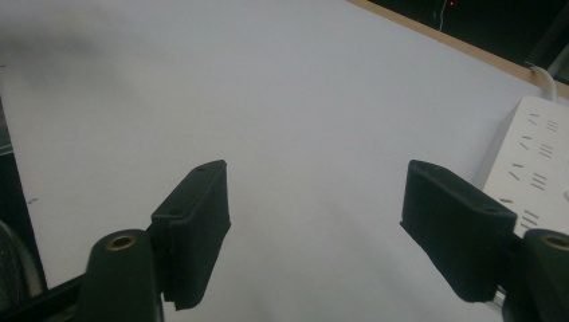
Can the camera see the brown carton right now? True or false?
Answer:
false
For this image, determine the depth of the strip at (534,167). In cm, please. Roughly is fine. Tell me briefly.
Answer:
The strip at (534,167) lies at roughly 20 centimetres from the camera.
